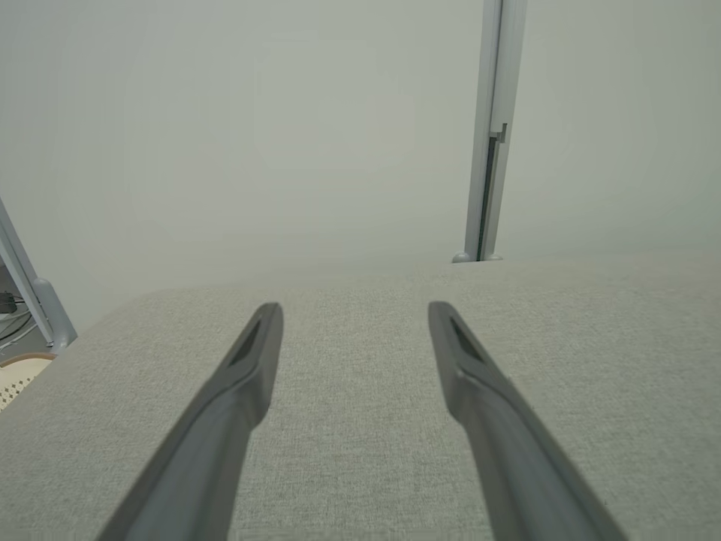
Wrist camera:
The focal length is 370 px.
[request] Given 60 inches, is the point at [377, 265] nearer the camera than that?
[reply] yes
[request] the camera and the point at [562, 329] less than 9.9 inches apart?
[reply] no
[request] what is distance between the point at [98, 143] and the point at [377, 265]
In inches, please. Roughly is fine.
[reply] about 23 inches
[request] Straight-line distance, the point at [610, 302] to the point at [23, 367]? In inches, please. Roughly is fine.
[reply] about 40 inches
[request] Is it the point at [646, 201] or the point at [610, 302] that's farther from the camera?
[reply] the point at [646, 201]
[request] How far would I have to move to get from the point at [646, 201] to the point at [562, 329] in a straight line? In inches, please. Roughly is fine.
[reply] about 24 inches
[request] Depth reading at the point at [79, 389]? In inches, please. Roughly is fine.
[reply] about 12 inches
